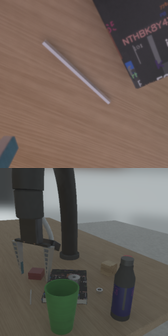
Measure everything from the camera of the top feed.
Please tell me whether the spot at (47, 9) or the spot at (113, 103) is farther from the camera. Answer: the spot at (113, 103)
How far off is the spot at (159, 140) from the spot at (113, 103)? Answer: around 7.0 cm
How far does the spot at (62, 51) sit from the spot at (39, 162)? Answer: around 13.8 cm
